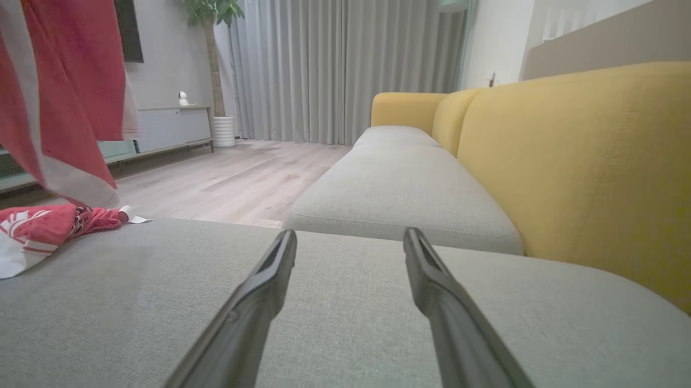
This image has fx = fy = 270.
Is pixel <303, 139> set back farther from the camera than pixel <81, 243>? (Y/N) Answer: Y
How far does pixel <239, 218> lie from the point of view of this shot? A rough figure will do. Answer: 138 centimetres
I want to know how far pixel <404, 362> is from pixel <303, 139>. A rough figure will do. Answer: 387 centimetres
